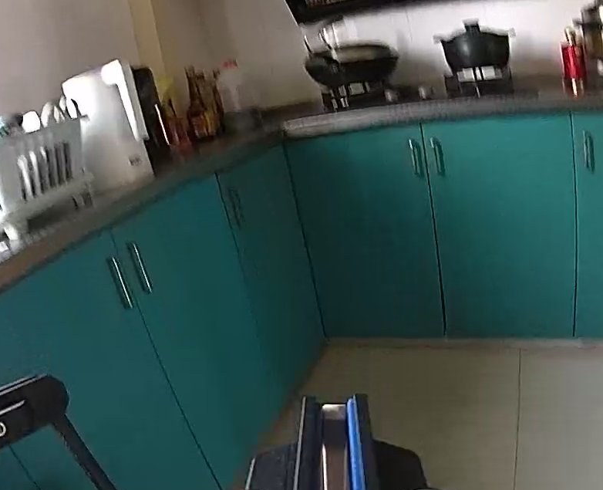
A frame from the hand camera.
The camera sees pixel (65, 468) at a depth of 647 mm.
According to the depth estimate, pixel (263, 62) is 1847 mm from the camera.
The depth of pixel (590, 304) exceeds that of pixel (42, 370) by 588 mm.
